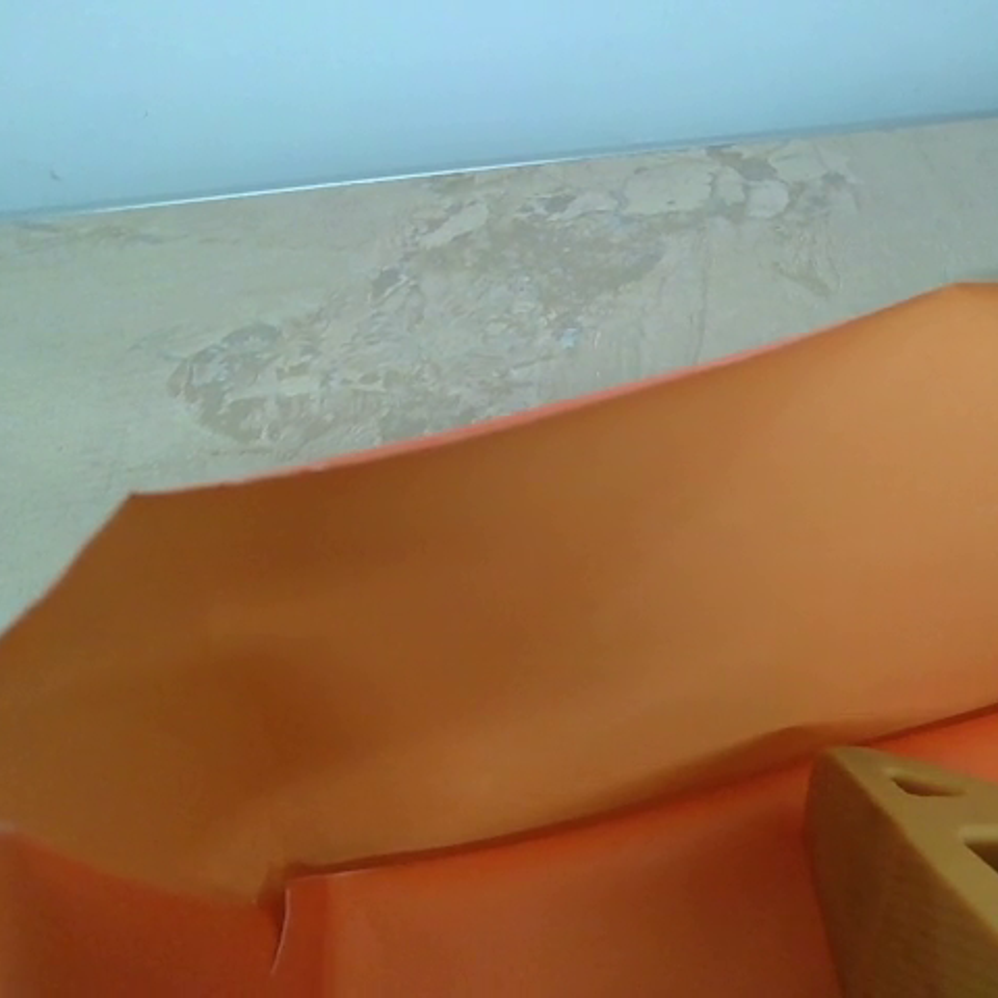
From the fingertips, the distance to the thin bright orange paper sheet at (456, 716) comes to 2.2 centimetres.
